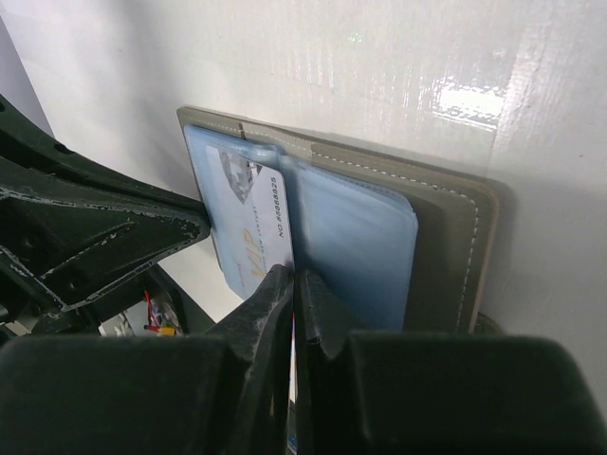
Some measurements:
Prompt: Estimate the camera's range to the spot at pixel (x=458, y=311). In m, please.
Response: 0.103 m

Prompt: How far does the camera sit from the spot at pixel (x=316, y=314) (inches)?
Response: 3.5 in

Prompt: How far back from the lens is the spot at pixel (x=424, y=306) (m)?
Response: 0.111 m

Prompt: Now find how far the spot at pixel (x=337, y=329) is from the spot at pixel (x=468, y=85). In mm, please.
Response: 60 mm

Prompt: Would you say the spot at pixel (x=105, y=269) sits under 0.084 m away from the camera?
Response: no

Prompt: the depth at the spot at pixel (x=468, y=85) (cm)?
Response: 8.1 cm

